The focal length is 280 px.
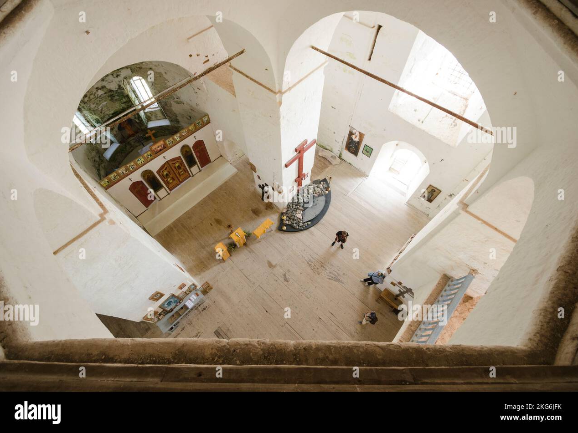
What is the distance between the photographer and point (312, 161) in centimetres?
895

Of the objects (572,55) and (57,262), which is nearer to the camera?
(572,55)

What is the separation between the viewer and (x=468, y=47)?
343 centimetres

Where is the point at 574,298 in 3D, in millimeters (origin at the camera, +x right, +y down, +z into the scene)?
(1710, 489, 1671)

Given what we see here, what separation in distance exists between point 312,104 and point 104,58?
4.59 m

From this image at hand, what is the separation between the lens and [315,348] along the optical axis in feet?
5.50

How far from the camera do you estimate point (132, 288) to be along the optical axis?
5.46 metres

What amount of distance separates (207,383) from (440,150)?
7.91m

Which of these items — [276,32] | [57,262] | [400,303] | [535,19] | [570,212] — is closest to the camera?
[570,212]

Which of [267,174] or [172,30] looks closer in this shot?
[172,30]

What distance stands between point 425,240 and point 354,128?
5.05 metres

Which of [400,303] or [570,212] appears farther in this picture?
[400,303]

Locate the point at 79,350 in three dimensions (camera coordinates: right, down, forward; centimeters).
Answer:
(-121, 77, 159)

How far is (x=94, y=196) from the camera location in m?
4.33

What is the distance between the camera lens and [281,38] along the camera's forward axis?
5069mm

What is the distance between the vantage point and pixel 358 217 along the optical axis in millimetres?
9203

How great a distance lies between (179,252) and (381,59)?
25.6 feet

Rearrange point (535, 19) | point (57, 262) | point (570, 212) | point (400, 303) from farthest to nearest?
1. point (400, 303)
2. point (57, 262)
3. point (535, 19)
4. point (570, 212)

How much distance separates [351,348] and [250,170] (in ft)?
30.2

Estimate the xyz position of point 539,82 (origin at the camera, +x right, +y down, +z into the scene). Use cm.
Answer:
(245, -132, 273)

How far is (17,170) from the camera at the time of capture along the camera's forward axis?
280 cm

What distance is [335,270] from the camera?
26.7ft

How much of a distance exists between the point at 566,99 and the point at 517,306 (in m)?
1.80
